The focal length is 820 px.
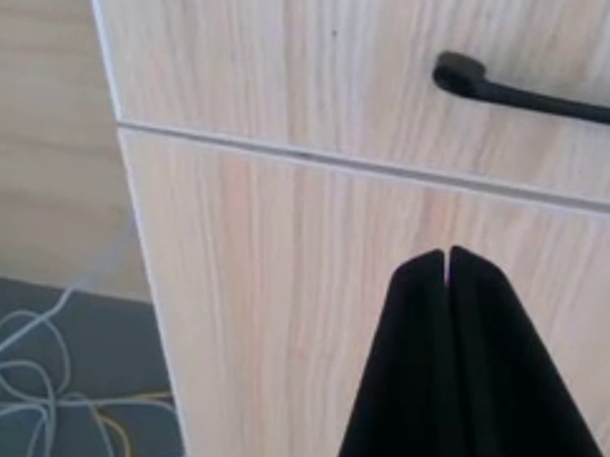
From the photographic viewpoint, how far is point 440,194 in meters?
0.403

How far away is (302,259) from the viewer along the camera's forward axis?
1.514ft

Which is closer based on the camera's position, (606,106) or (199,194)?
(606,106)

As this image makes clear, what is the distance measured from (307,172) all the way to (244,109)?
0.043 metres

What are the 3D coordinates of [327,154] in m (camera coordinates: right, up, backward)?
(0.013, 0.034, -0.404)

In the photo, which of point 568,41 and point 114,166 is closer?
point 568,41

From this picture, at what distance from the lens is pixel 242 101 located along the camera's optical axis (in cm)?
39.7

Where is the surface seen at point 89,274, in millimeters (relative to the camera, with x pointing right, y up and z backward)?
(-324, -76, -1332)

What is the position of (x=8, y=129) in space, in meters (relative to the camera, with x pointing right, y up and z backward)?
(-0.374, 0.123, -1.144)

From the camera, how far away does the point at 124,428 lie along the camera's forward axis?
1.196m

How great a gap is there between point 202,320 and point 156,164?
0.411 ft

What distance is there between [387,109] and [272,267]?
0.436ft

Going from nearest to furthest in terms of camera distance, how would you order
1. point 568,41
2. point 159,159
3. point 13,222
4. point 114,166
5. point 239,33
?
point 568,41
point 239,33
point 159,159
point 114,166
point 13,222

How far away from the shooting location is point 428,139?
0.384 metres

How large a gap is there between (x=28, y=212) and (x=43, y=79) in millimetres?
261

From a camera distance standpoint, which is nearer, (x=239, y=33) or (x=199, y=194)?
(x=239, y=33)

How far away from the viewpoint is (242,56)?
15.03 inches

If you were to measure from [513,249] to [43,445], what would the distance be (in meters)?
0.943

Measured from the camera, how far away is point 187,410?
614 mm

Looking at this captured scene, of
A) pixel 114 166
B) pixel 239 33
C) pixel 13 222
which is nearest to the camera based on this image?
pixel 239 33

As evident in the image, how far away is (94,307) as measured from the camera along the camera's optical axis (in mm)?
1340

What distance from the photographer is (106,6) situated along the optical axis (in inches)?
15.09

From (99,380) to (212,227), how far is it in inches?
33.72
